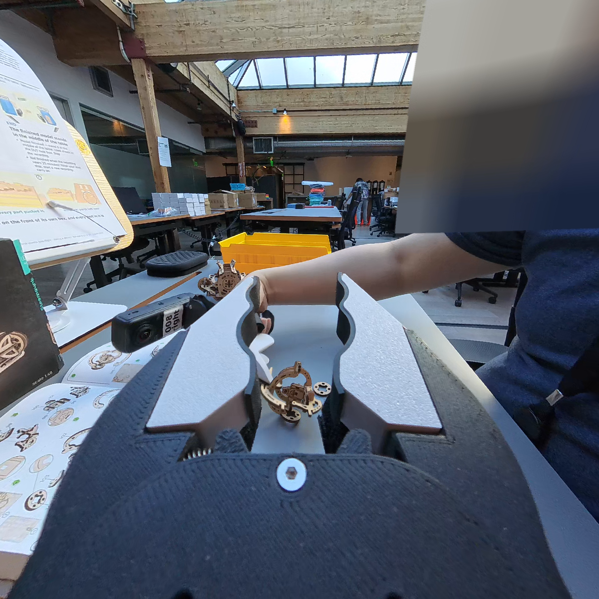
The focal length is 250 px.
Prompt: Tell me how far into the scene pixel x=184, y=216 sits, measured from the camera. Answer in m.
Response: Around 2.954 m.

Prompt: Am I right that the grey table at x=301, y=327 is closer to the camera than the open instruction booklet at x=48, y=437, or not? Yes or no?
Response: no

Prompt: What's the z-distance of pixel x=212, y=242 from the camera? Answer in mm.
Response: Depth: 3950 mm.

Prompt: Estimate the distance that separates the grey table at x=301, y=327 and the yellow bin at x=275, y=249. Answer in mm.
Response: About 264 mm, straight-line.

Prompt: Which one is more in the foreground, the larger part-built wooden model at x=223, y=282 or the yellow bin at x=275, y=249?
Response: The larger part-built wooden model sits closer.

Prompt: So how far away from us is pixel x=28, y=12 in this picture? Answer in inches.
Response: It's 132.1 in away.

